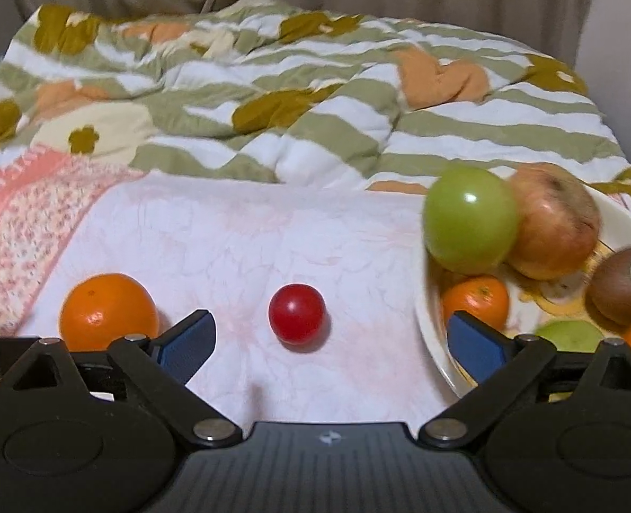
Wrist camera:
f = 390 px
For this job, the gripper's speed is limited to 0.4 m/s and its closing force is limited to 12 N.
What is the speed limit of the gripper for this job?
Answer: 0.4 m/s
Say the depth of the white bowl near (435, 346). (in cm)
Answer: ~17.6 cm
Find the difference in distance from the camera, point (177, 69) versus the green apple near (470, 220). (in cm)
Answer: ~60.5 cm
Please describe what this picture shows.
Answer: A black two-fingered gripper faces a pale surface with several round, fruit-like items, some of them in a dish, and a patterned cover lies behind them.
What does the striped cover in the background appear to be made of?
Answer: It appears to be made of fabric.
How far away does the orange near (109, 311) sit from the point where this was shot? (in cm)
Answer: ~18.2 cm
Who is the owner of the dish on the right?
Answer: The photo does not allow me to tell who owns the dish.
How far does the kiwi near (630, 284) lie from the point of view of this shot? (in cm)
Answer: ~17.8 cm
